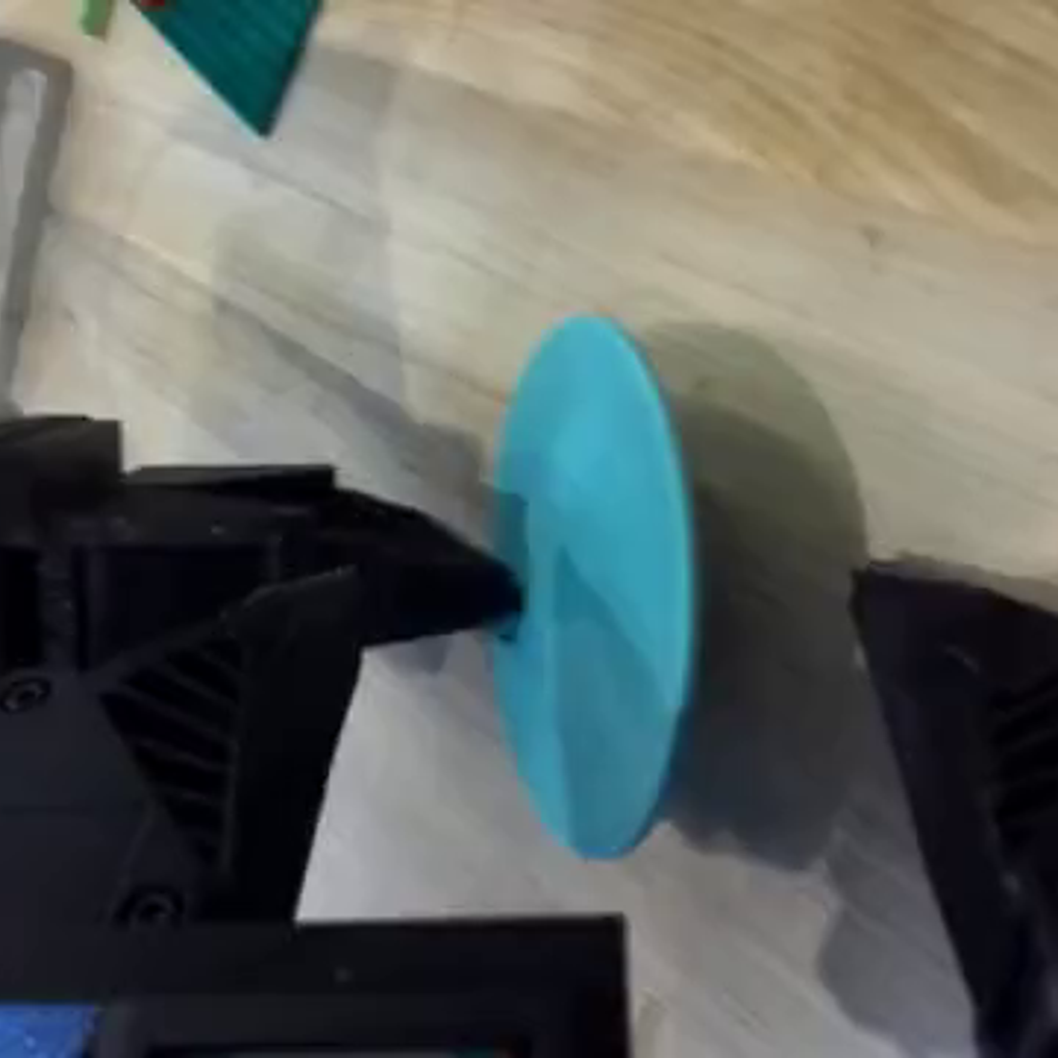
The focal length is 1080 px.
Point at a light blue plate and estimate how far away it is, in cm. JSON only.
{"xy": [598, 648], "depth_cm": 22.5}
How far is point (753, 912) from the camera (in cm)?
23.3
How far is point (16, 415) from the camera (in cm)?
25.3
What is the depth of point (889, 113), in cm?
22.0
